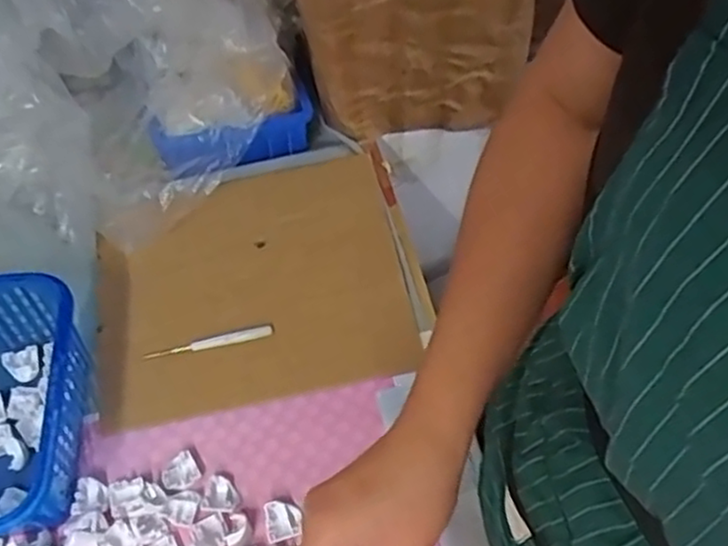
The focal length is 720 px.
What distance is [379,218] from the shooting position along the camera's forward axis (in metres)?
0.763

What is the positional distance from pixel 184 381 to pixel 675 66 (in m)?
0.567

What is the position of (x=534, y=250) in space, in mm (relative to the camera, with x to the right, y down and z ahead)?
(94, -12, 401)

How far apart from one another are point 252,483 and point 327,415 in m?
0.091

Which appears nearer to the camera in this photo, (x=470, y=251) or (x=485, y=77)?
(x=470, y=251)

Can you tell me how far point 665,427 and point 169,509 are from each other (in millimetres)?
464

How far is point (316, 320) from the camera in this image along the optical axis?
0.727m

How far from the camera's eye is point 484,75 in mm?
822

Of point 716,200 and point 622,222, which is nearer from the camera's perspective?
point 716,200

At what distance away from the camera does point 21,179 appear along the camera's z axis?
0.736 meters

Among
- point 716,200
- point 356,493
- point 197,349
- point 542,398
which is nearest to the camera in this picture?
point 716,200

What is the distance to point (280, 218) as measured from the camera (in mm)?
768

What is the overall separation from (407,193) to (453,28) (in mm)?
266

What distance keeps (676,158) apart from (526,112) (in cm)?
17.5

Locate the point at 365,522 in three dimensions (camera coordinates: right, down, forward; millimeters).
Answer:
(0, 127, 362)

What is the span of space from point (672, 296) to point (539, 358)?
0.235 m

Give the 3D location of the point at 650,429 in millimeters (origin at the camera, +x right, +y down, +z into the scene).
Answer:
(115, 63, 291)

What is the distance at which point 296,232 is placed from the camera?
761mm

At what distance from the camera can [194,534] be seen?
603mm

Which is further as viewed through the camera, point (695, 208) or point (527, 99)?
point (527, 99)

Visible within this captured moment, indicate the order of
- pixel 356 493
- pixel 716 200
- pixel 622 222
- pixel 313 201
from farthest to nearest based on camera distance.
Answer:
pixel 313 201, pixel 356 493, pixel 622 222, pixel 716 200

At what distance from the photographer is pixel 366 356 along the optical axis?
74.4cm

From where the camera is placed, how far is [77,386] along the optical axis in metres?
0.663
